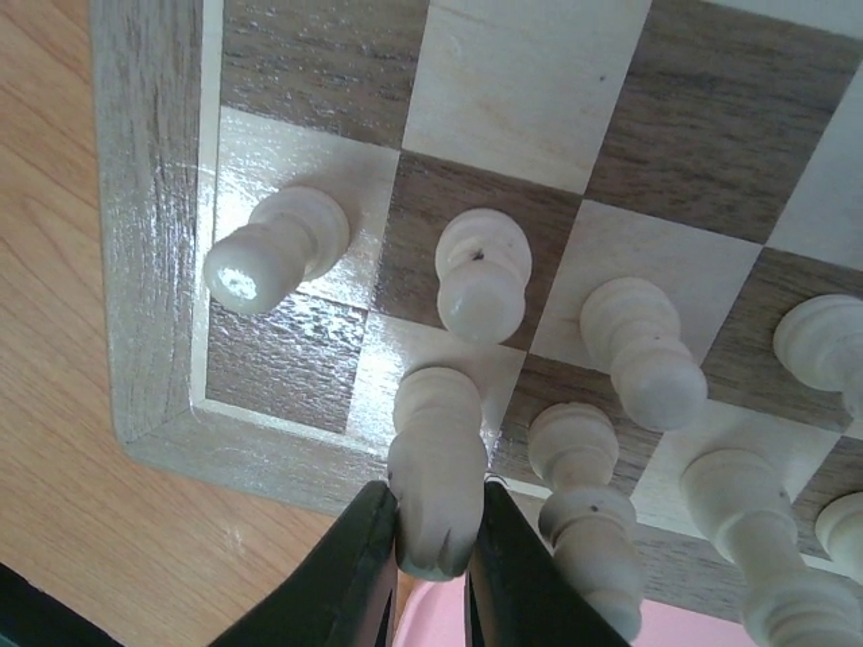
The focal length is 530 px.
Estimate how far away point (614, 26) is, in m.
0.075
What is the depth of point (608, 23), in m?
0.075
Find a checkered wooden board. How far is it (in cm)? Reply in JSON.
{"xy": [672, 142], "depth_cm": 8.0}
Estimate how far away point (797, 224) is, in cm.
8.3
